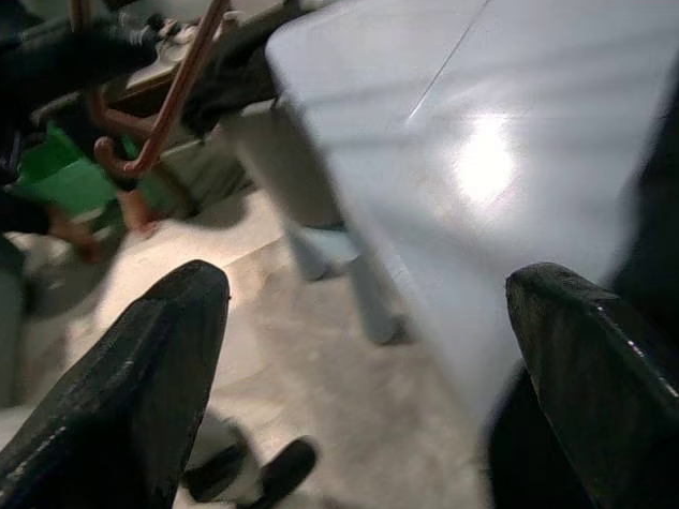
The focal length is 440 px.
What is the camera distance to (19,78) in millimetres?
221

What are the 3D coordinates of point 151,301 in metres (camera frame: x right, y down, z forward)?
(-0.032, 0.008, 0.075)

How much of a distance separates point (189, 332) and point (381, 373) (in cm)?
89.9

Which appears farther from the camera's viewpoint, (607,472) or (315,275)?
(315,275)

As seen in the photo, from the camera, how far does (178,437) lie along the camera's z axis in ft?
0.237

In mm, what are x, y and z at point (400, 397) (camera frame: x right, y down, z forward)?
(124, 291, 893)

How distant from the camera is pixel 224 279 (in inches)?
4.03

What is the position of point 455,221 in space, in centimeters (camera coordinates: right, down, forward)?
(5.3, -1.5, 20.2)

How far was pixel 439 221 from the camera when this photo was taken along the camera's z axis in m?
0.205

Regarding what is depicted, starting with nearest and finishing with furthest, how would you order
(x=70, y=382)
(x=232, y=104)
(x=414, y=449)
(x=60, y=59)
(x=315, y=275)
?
(x=70, y=382)
(x=60, y=59)
(x=232, y=104)
(x=414, y=449)
(x=315, y=275)

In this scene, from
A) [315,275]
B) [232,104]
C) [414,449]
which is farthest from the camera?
[315,275]

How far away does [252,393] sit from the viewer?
980 millimetres

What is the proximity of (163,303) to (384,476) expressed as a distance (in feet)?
2.823

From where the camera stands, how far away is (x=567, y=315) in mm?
78

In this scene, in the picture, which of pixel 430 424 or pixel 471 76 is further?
pixel 430 424

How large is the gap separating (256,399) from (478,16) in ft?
2.876

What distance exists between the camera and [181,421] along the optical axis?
0.073 metres

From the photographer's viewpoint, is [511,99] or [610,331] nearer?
[610,331]

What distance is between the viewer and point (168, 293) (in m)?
0.078

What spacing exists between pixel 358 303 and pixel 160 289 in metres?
0.794

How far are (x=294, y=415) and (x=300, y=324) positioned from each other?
217 millimetres

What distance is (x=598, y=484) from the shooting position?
0.238 ft

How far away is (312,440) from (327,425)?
0.041m
